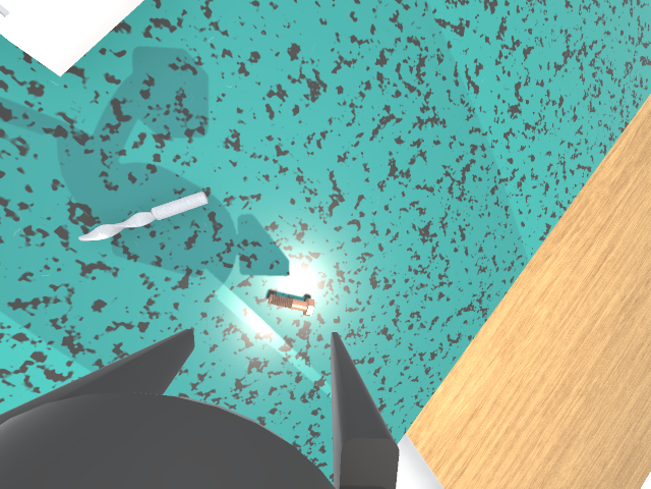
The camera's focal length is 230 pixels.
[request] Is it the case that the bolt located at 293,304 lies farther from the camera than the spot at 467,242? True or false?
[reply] False.
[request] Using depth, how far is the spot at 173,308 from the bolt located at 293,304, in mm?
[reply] 85
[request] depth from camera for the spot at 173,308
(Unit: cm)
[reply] 16.5
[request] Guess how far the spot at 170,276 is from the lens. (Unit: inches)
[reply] 6.4
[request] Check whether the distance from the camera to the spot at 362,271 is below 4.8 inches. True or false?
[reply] False.
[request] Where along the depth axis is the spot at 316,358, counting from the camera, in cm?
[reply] 20.4
